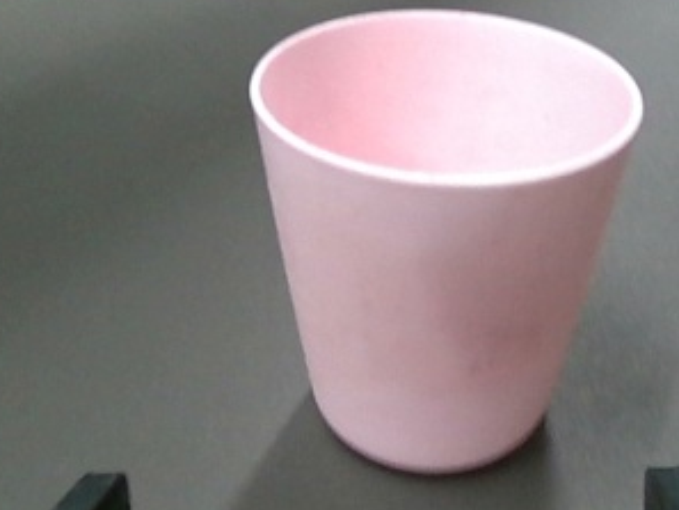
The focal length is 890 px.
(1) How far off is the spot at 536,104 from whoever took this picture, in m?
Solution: Around 0.194 meters.
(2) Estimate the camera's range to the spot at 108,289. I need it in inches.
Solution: Around 10.0 inches.
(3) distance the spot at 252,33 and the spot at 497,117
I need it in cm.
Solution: Around 23.1 centimeters.
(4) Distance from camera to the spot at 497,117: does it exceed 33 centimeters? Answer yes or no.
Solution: No.
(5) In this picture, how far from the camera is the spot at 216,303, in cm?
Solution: Around 24.8 centimeters.
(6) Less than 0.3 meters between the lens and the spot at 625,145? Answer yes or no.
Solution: Yes.
